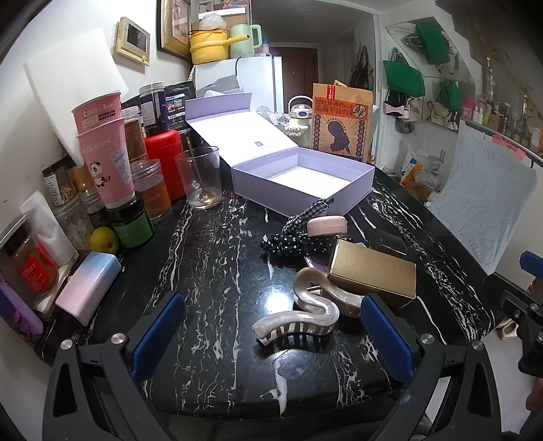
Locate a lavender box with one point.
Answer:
[303, 184]

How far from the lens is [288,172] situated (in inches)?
21.00

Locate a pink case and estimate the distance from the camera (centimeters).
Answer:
[326,225], 23.7 centimeters

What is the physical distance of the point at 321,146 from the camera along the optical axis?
0.523m

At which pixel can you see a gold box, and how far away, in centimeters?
[374,272], 19.2 centimeters

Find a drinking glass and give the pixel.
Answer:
(199,177)

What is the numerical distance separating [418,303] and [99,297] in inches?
16.50

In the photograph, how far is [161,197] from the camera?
1.198 ft

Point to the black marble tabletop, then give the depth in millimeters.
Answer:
(216, 260), 284 millimeters

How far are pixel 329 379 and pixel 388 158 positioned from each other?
238.8 centimetres

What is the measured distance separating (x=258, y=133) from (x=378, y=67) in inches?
75.10

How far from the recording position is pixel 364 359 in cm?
15.7

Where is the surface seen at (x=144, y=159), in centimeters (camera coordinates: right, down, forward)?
(-24.0, -11.9, 34.2)

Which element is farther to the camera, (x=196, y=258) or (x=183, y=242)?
(x=183, y=242)

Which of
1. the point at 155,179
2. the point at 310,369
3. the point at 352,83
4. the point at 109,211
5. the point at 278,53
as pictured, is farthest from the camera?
the point at 278,53

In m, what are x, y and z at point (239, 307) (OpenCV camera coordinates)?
(-0.036, 0.096, 0.220)

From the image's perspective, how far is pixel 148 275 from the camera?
0.259 m

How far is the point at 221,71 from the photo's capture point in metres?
0.964

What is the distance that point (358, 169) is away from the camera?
453mm

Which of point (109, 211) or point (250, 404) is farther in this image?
point (109, 211)

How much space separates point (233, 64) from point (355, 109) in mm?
895

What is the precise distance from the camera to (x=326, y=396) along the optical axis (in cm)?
13.1
